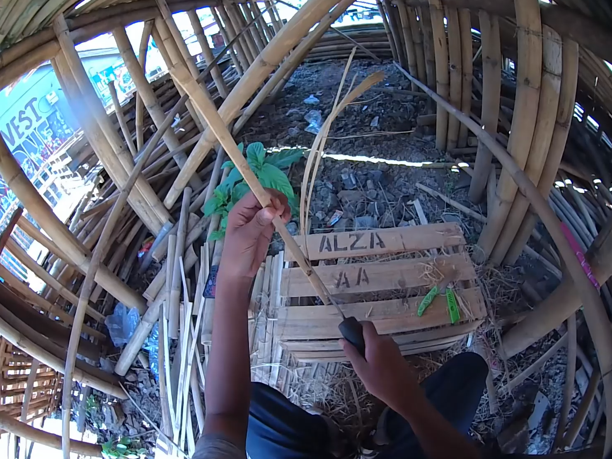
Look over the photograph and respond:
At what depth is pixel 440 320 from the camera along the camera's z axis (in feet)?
1.903

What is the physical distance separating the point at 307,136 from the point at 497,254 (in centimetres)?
160.3

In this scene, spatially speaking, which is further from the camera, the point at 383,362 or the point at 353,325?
the point at 353,325

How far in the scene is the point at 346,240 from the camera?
796 millimetres

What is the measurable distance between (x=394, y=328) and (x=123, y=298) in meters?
1.297

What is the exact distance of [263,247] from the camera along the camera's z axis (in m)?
0.359

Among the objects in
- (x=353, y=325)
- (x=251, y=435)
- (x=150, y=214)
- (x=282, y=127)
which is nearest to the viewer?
(x=353, y=325)

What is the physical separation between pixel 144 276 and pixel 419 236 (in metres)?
1.516

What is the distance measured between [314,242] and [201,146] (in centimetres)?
59.8

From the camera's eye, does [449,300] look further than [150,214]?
No

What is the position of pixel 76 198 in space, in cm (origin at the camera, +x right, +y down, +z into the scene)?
(-254.3, -35.3, 195.9)

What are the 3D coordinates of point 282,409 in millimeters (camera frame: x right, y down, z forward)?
(-45, 409, 472)

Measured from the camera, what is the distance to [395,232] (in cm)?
78.5

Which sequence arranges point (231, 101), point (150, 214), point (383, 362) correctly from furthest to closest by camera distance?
1. point (150, 214)
2. point (231, 101)
3. point (383, 362)

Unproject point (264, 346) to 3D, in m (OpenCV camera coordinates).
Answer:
(-0.169, 0.492, 0.978)

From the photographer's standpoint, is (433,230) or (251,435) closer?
(251,435)

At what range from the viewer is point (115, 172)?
1.060 metres

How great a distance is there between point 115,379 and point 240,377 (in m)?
1.192

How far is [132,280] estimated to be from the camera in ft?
4.440

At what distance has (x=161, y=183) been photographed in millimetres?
1564

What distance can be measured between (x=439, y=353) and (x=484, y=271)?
17.97 inches

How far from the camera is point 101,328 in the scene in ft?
3.558

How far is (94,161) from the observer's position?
75.07 inches
